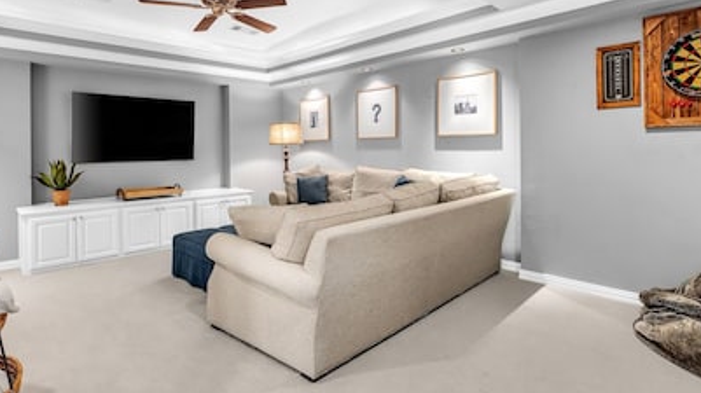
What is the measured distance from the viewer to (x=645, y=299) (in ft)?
10.4

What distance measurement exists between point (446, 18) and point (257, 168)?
383cm

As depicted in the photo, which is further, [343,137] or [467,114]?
[343,137]

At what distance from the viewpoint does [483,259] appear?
3883mm

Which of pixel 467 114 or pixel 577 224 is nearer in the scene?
pixel 577 224

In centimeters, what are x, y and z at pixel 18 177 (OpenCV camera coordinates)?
(-353, -21, 426)

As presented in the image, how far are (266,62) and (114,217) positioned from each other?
2.91 meters

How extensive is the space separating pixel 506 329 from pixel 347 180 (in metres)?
2.77

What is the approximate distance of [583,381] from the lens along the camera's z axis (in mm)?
2419

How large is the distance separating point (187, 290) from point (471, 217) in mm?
2416

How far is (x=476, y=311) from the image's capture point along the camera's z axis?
10.8ft

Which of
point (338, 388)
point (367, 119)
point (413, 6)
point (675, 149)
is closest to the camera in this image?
point (338, 388)

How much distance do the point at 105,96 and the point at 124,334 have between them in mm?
3217

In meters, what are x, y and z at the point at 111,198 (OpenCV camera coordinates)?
(-2.91, 0.01, 4.97)

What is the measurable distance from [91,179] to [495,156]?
467 centimetres

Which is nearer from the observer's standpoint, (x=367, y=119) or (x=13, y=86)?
(x=13, y=86)

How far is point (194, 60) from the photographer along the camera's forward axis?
5050 mm

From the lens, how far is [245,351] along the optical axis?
2598mm

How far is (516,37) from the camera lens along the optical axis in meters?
3.90

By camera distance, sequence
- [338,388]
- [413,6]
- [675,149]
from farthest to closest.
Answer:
[413,6] → [675,149] → [338,388]

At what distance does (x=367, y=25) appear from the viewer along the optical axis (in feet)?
15.3

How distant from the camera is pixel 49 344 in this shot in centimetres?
264

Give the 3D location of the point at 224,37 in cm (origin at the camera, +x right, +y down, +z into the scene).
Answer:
(-157, -198, 495)
